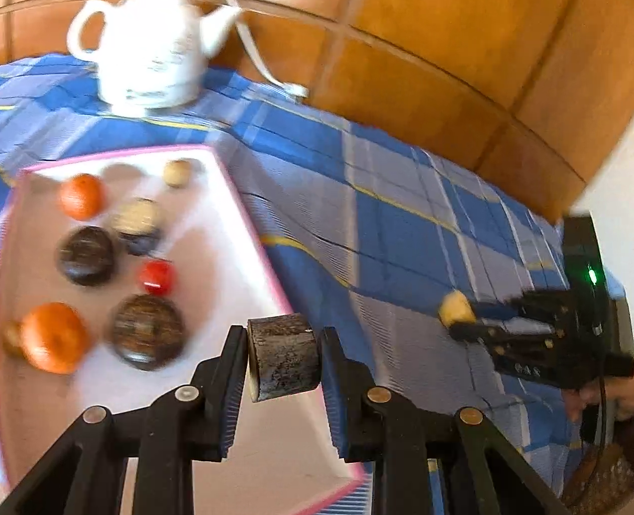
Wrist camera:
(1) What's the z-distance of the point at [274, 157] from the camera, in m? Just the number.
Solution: 0.346
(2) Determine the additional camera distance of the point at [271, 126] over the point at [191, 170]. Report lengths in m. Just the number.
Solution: 0.125
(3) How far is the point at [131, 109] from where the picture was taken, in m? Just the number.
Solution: 0.312
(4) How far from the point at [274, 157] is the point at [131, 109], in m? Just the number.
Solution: 0.203
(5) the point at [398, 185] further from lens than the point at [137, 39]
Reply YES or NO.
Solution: YES
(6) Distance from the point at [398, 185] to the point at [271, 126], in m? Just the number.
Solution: 0.195
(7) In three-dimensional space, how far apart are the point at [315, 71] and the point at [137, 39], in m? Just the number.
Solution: 0.316
